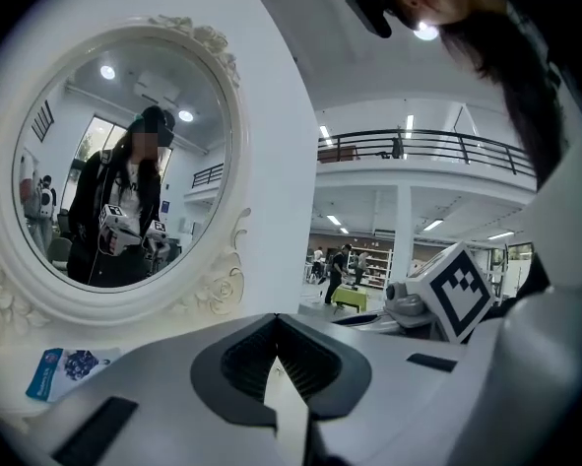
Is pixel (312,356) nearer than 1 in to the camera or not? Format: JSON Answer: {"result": false}
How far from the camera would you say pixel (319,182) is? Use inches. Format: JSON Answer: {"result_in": 123.2}
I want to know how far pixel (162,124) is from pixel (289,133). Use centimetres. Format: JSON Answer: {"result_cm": 51.9}
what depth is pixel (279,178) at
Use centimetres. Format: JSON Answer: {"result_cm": 55.9}
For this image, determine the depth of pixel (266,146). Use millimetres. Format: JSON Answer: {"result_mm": 462}
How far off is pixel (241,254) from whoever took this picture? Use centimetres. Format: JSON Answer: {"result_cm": 40.4}
